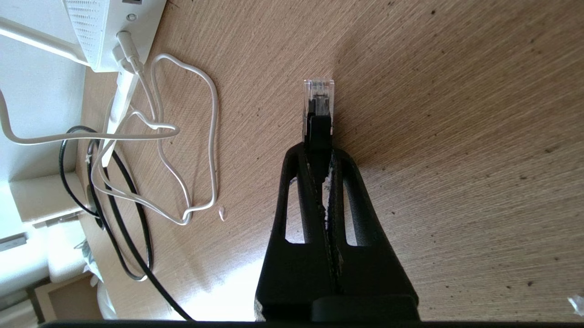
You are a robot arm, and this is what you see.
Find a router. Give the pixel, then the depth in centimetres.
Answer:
103,28, 18.8 cm
